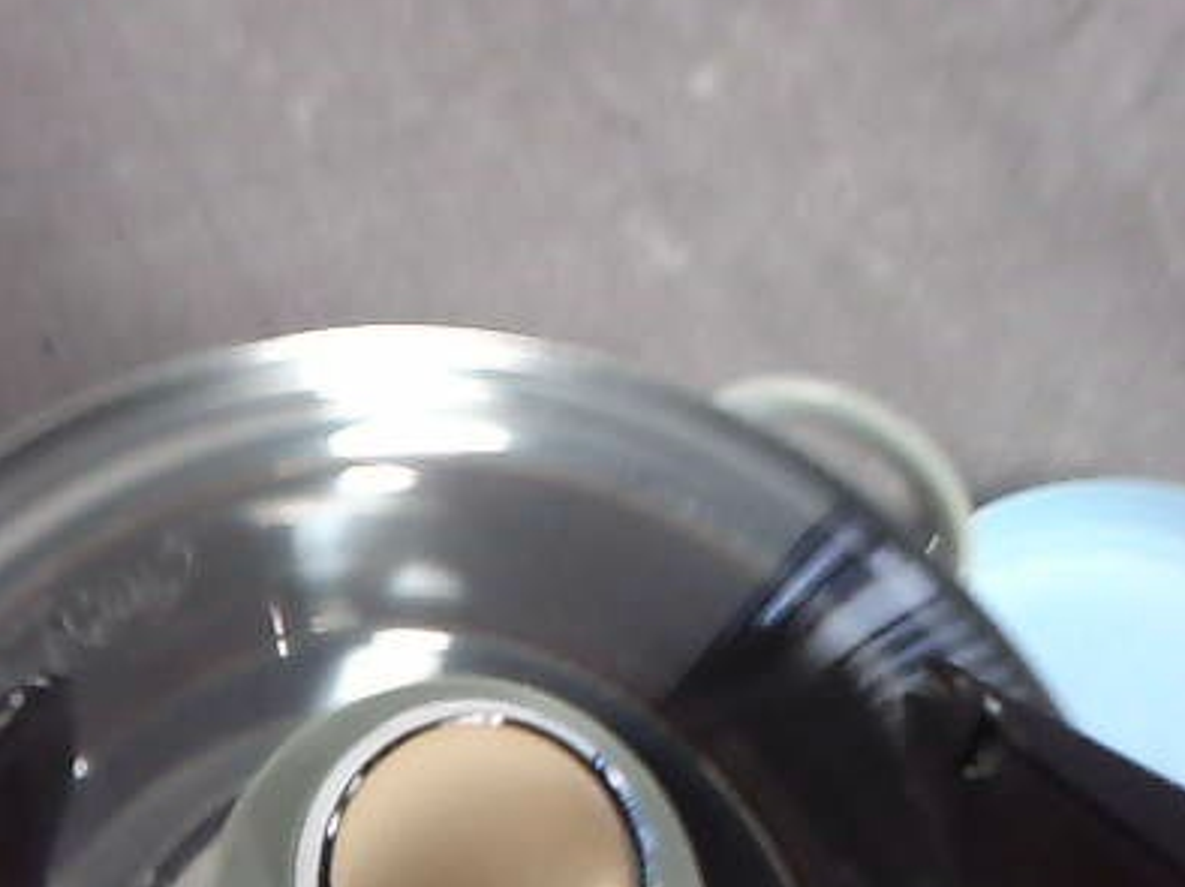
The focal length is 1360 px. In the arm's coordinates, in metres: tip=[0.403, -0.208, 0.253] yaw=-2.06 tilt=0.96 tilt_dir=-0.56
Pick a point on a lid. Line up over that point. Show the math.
Lid: at (374, 596)
Spot straight below the gripper: (453, 873)
Gap right in the picture ≈ -0.012 m
Gap up in the picture ≈ 0.081 m
Picture right, in the arm's axes = (cos(yaw), sin(yaw)) = (cos(-2.06), sin(-2.06)) = (-0.470, -0.883)
Picture up, in the arm's axes = (-sin(yaw), cos(yaw)) = (0.883, -0.470)
Move = gap right × picture right + gap up × picture up = -0.012 × (-0.470, -0.883) + 0.081 × (0.883, -0.470) = (0.077, -0.027) m
Goal = tip + move = (0.403, -0.208) + (0.077, -0.027) = (0.480, -0.235) m
Distance to move = √(0.077² + (-0.027)²) = 0.082 m
Lined up to begin with (within 0.02 m)? 0.082 ≥ 0.02, so no
